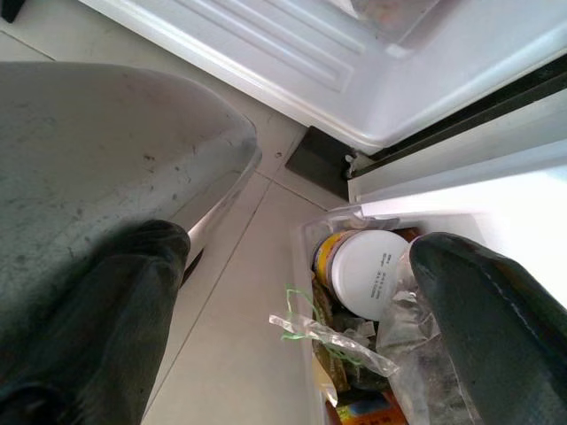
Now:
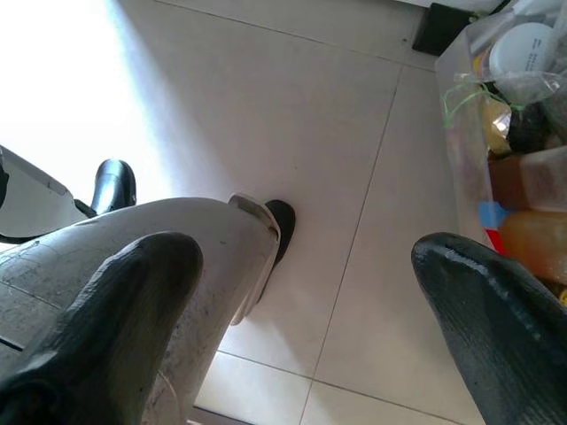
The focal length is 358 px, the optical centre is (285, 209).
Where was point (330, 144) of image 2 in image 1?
hidden
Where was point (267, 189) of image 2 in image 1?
hidden
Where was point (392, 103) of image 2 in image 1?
[253, 221]
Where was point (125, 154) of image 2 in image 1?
out of view
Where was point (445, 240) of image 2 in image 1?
on the gripper
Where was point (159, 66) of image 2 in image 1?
out of view
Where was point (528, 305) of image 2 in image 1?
on the gripper
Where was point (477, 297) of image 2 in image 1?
on the gripper
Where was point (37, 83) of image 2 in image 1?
out of view
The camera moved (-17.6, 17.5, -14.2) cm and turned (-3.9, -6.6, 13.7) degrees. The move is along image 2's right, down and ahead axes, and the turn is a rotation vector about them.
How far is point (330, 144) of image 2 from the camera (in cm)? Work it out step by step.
Match in image 1: hidden, so can't triangulate
Depth ≈ 63.5 cm
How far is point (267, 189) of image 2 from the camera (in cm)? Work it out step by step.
Match in image 1: hidden, so can't triangulate
Depth ≈ 63.9 cm
